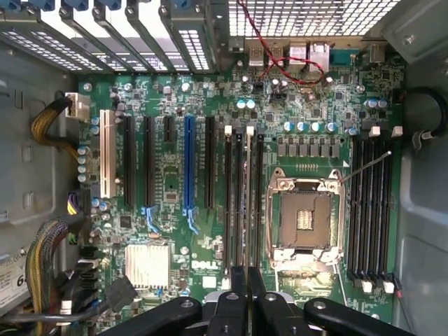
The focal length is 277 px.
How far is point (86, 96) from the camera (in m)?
0.279
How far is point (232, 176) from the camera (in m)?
0.276
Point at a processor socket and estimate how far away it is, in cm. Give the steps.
Position in the image: (305, 217)
Endpoints: (302, 271), (306, 178)
Size in pixels = √((306 - 302)² + (271 - 178)²) = 93 px
Actual size ≈ 9.2 cm
Distance = focal length × actual size / size in pixels = 277 × 9.2 / 93 = 27.4 cm
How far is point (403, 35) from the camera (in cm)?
19.9
